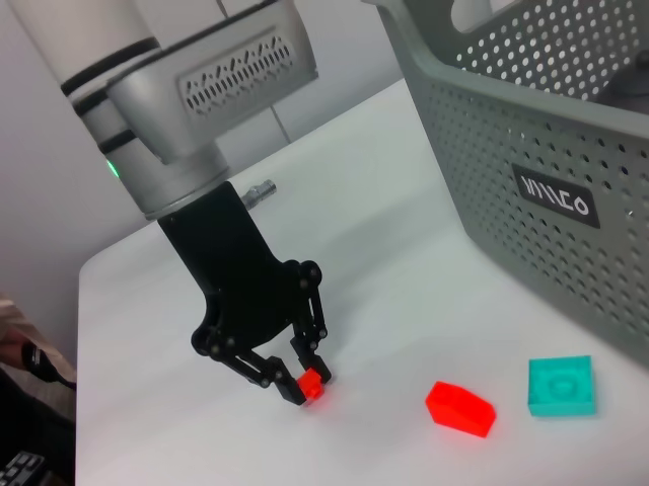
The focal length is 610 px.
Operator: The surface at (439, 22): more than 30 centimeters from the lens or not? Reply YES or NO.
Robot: YES
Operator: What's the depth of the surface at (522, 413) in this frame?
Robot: 32.4 centimeters
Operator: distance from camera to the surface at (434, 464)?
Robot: 32.1 centimeters
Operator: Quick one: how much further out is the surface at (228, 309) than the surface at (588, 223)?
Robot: 6.0 centimeters
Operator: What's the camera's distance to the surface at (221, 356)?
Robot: 33.9 centimeters
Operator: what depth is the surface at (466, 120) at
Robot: 33.1 centimeters
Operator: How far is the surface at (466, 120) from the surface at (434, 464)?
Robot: 18.2 centimeters
